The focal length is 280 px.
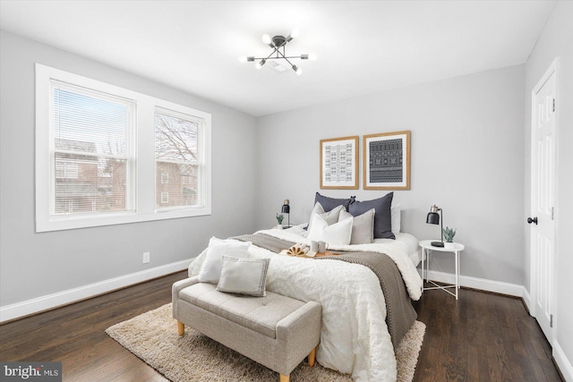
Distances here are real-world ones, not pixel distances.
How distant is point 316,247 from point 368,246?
0.51m

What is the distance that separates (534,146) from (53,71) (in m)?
4.60

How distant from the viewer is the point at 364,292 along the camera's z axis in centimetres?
176

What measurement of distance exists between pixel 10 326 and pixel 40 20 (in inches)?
101

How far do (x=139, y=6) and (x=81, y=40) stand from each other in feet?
3.06

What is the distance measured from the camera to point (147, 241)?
350 cm

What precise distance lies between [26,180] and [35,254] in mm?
697

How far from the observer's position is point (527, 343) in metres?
2.12

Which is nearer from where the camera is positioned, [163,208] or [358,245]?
[358,245]

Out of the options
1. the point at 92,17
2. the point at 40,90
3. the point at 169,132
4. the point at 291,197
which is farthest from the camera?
the point at 291,197

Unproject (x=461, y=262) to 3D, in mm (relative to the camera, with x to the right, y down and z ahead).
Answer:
(2072, 848, 3285)

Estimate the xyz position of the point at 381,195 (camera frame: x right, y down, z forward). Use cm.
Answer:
(131, 6, 380)

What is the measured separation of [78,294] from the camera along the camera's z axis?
9.43 feet

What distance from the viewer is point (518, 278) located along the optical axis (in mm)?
2992

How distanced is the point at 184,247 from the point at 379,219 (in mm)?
2663

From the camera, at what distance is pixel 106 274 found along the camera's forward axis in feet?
10.2

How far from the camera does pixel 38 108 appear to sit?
8.48 feet

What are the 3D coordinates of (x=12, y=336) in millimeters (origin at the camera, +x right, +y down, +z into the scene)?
(-2167, 1152, 2191)

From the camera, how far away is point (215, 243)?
239 centimetres

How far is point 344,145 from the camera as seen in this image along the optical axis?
13.5 feet

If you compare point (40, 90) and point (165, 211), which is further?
point (165, 211)

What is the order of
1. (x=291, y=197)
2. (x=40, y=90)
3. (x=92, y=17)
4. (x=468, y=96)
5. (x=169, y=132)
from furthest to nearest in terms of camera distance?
(x=291, y=197) > (x=169, y=132) > (x=468, y=96) > (x=40, y=90) > (x=92, y=17)

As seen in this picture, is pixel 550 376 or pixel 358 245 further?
pixel 358 245
